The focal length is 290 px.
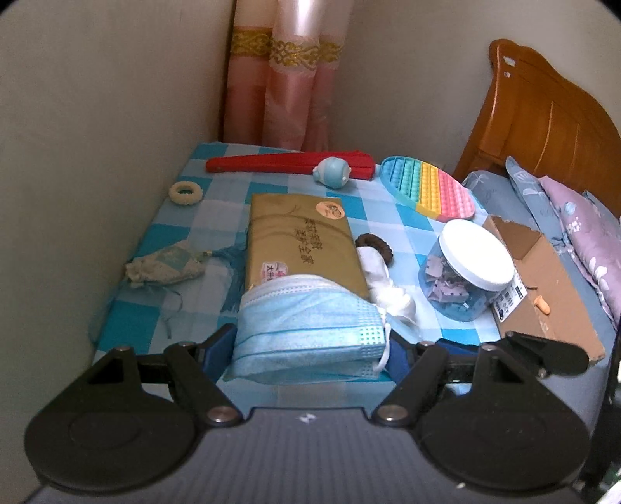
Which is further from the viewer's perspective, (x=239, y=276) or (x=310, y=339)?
(x=239, y=276)

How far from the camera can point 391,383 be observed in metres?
0.224

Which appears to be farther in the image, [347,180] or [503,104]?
[503,104]

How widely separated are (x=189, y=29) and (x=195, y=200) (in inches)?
9.29

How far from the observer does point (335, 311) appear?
0.127 meters

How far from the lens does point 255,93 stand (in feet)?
1.712

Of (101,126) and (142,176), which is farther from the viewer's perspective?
(142,176)

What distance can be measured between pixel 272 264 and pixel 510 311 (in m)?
0.264

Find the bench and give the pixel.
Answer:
[128,326]

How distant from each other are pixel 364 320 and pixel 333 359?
22mm

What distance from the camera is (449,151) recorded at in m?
1.136

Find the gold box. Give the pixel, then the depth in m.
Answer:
[299, 237], 0.240 m

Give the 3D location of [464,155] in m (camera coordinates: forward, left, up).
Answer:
(1.046, -0.665, 0.438)

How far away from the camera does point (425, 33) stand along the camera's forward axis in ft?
2.538

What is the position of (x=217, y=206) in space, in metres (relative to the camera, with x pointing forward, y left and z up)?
(0.345, 0.113, 0.066)

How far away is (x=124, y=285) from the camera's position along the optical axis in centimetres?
24.0

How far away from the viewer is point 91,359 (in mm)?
183

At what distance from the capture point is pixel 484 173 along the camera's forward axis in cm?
95.7

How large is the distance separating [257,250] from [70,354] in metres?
0.175
